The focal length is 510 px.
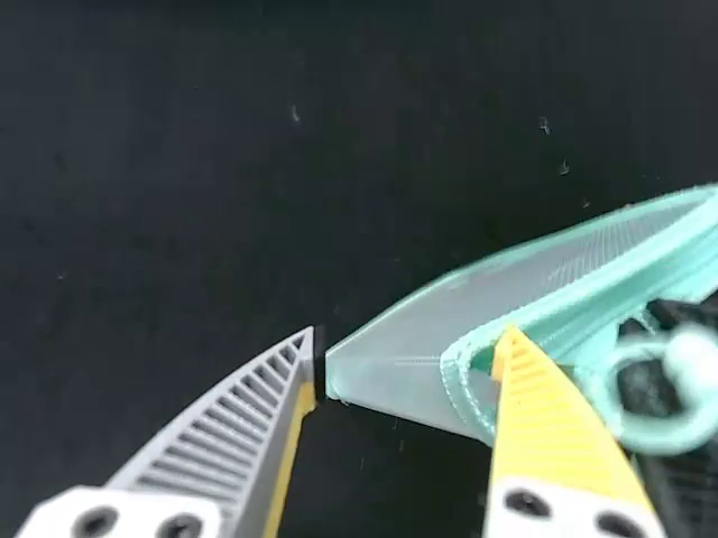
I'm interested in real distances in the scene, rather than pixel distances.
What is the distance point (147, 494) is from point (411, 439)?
0.908 ft

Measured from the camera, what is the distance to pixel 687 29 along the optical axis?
444 millimetres

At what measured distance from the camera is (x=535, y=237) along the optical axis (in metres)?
0.375

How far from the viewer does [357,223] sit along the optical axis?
0.350 meters

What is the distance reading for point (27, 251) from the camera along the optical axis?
304 mm

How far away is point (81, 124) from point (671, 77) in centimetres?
45.9

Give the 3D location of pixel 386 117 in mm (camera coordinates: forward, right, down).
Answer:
(370, 29, -106)

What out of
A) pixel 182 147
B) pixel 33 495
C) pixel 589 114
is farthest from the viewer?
pixel 589 114

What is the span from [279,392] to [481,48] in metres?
0.370

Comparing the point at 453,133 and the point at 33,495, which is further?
the point at 453,133

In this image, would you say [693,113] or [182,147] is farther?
[693,113]

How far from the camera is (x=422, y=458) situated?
32.7cm

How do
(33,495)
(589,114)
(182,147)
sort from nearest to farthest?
(33,495) < (182,147) < (589,114)

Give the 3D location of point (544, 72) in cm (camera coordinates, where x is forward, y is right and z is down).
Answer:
(40.6, 15.7, -15.2)

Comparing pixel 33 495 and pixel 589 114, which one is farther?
pixel 589 114

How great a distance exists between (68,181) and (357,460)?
0.249 metres

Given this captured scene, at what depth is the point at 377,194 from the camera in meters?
0.357

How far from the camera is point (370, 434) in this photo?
324 millimetres

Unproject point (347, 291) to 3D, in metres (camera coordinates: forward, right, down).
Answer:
(0.339, 0.000, 0.019)

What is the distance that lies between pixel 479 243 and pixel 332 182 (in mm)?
114

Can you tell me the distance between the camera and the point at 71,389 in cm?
29.4

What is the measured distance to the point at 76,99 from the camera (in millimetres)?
327

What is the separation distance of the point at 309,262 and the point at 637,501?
0.275 metres
